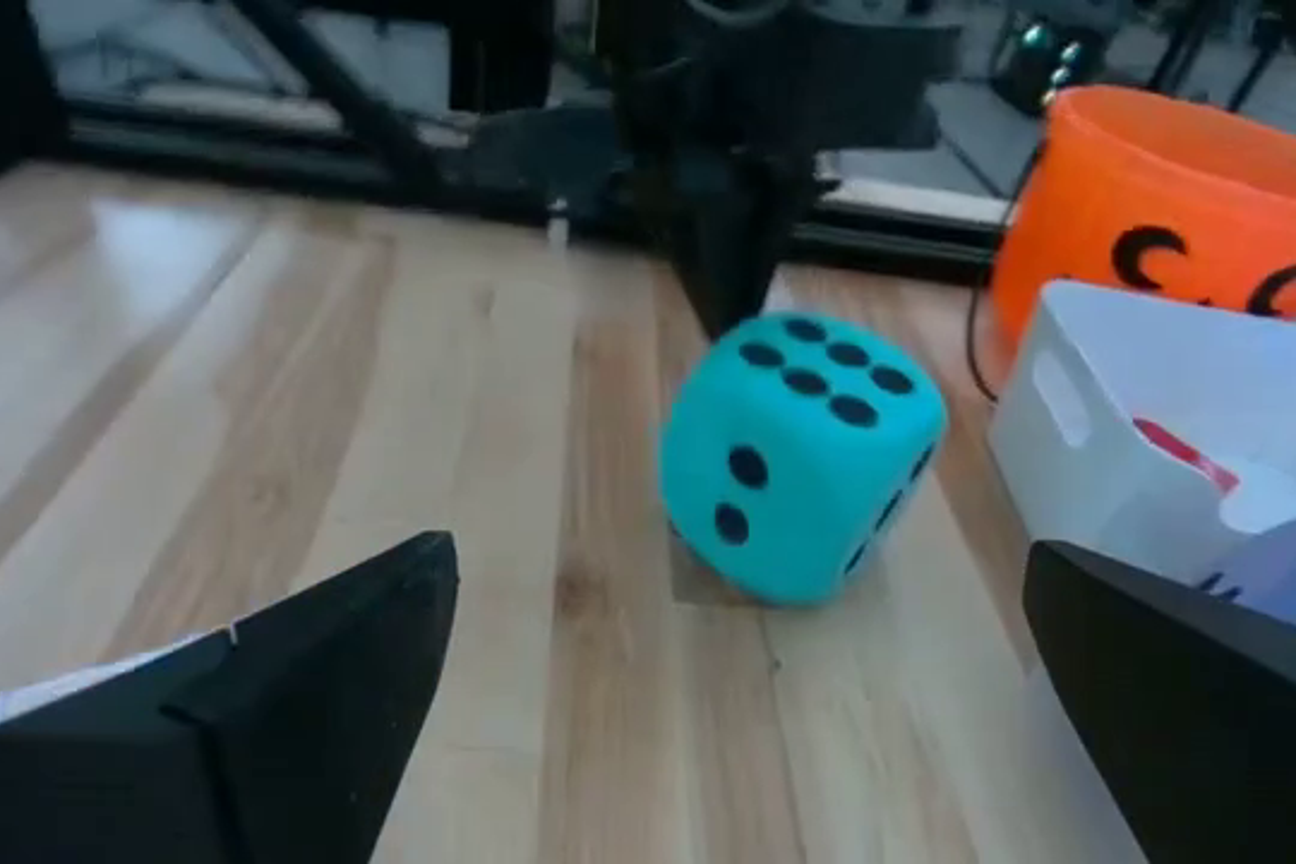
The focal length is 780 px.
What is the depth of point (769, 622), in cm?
28.9
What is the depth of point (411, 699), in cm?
9.2
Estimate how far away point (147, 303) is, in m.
0.366
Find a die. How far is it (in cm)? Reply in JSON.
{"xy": [807, 416], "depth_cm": 24.7}
